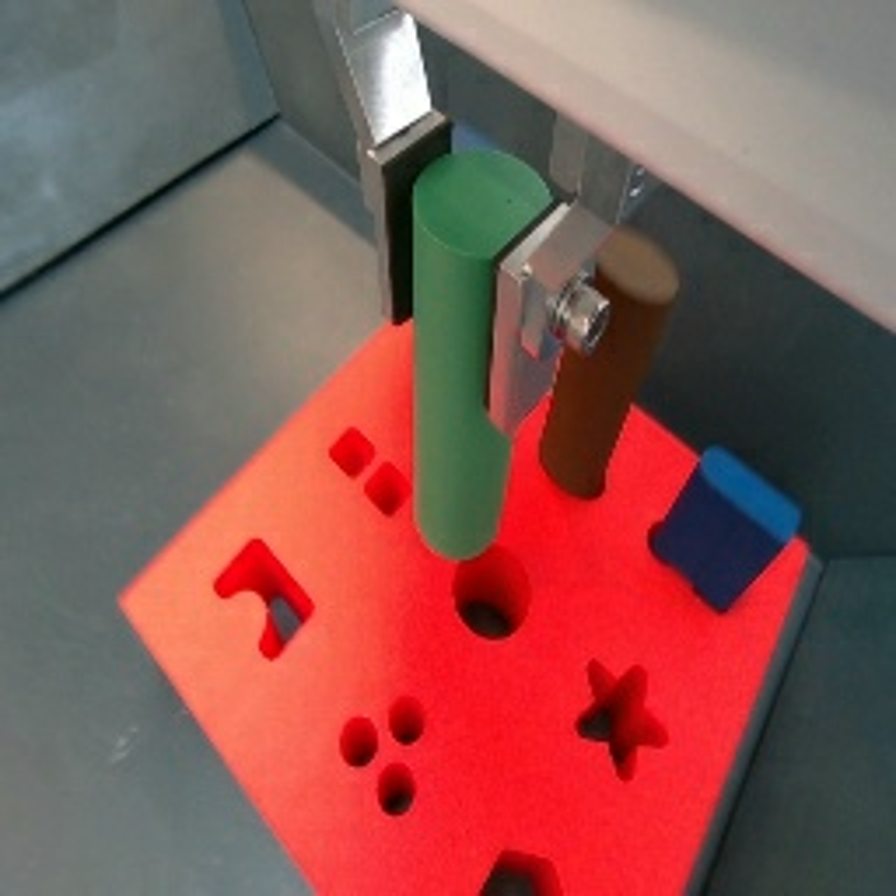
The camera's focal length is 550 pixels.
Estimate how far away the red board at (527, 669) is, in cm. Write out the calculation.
True size ≈ 25.1 cm
Edge pixels: (178, 541), (736, 747)
Apparent size = sqrt((736 - 178)^2 + (747 - 541)^2) = 595 px
Depth = focal length * true size / apparent size = 550 * 25.1 / 595 = 23.2 cm
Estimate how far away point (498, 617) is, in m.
0.291
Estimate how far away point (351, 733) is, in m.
0.225
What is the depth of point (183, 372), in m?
0.358
